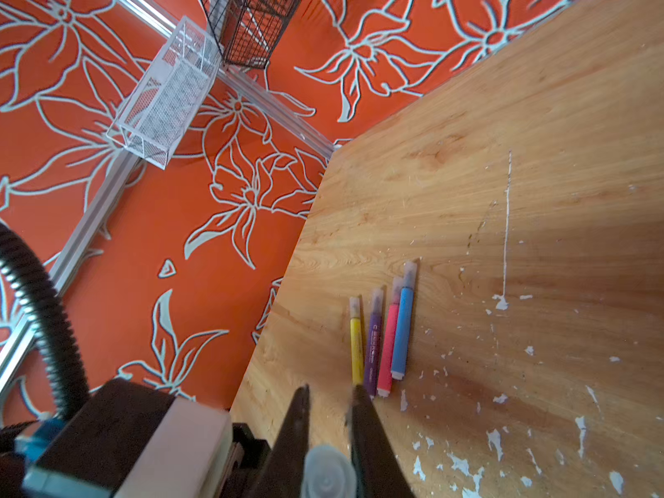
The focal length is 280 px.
Question: How much farther off is the spot at [6, 324] than the spot at [541, 361]?
Options: 29.6cm | 43.5cm | 20.1cm
Answer: 29.6cm

Question: what's the real distance the spot at [6, 324] to the spot at [648, 267]
Options: 89.1cm | 34.7cm | 55.6cm | 21.6cm
Answer: 89.1cm

Question: Find the distance between the spot at [54, 246] and the camera.
Options: 55.3cm | 224.9cm | 111.5cm
Answer: 55.3cm

Question: Could you tell me how far apart the spot at [54, 246] and the spot at [225, 103] really are?
Options: 74.7cm | 47.9cm
Answer: 47.9cm

Question: camera to the spot at [473, 374] distance pls
Options: 5.2cm | 15.2cm | 8.9cm | 25.9cm
Answer: 25.9cm

Question: distance from camera to the spot at [648, 267]?
Options: 19.4cm | 35.5cm | 10.6cm
Answer: 19.4cm

